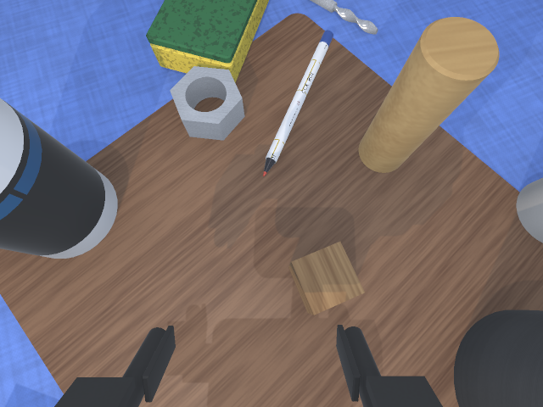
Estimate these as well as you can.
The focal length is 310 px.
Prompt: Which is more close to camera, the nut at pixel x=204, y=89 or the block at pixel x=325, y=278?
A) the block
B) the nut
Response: A)

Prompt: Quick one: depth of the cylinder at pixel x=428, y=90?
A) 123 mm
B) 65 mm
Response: A)

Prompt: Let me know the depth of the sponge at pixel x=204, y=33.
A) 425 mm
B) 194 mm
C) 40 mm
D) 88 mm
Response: B)

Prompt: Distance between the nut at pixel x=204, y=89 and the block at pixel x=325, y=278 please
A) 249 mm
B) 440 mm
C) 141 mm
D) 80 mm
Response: C)

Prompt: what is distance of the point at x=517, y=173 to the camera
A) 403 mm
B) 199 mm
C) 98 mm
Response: B)

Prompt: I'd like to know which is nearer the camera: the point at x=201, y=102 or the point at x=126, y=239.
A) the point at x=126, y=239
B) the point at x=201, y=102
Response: A)

